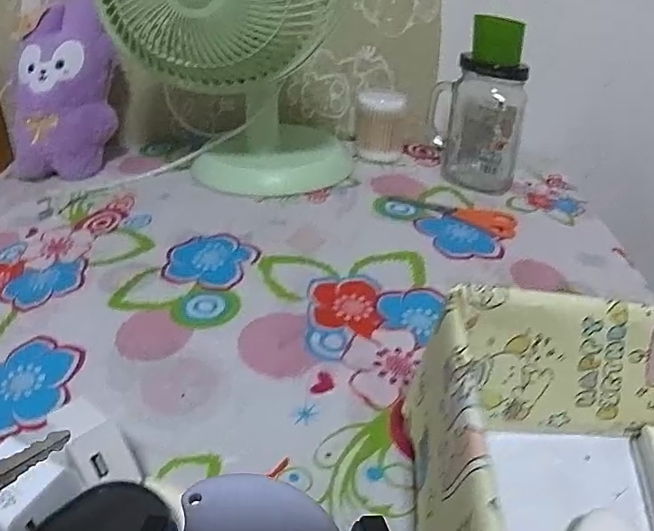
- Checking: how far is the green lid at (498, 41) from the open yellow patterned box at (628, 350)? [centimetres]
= 36.4
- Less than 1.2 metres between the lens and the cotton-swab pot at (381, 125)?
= yes
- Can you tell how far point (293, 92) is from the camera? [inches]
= 26.4
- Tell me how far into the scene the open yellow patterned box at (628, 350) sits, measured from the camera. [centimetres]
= 25.4
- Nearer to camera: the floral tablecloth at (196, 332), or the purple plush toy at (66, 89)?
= floral tablecloth
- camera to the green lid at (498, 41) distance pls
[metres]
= 0.505
